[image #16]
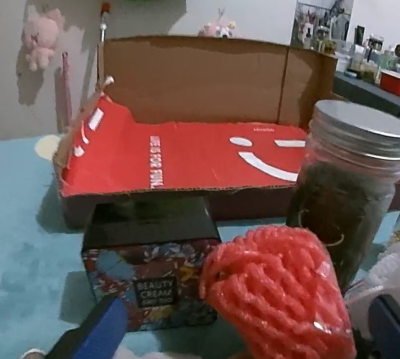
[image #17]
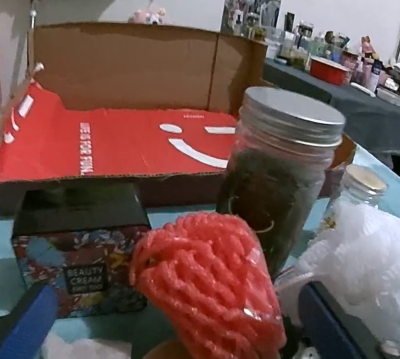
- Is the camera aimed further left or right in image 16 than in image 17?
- Left.
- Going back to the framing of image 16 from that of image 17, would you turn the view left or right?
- Left.
